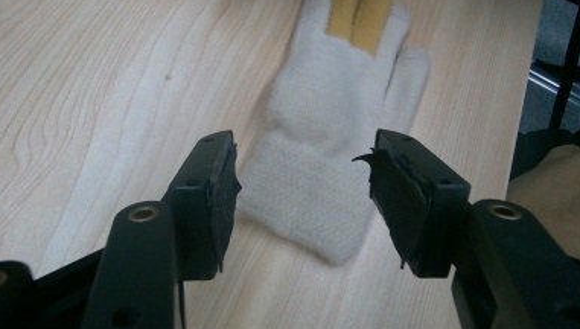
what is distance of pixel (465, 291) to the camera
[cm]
7
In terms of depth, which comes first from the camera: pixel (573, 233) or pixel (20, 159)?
pixel (20, 159)
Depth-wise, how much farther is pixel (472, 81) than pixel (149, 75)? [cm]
4
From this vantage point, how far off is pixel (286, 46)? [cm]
23
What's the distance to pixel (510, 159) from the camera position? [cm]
23
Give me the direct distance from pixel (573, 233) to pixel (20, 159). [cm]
34
